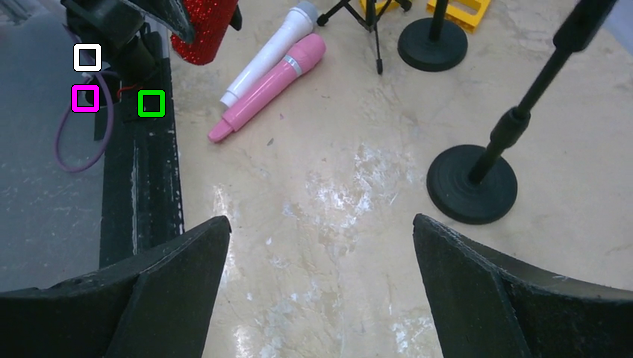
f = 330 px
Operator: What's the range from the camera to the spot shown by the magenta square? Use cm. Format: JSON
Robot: {"answer_cm": 54.9}
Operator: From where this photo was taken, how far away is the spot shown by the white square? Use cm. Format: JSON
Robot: {"answer_cm": 50.6}
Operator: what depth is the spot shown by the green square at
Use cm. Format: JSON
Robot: {"answer_cm": 52.4}
